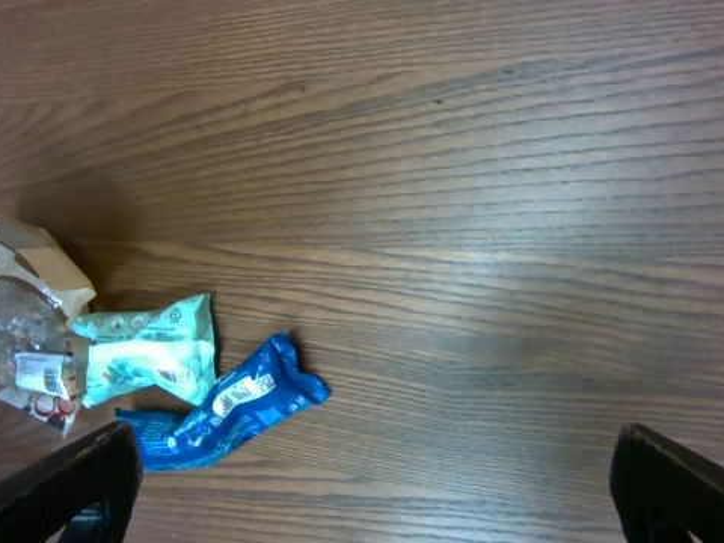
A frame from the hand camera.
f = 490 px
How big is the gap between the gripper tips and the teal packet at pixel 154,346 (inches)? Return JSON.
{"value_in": 12.2}
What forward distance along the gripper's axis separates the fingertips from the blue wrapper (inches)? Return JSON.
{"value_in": 7.8}
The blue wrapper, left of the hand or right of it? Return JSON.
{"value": "left"}
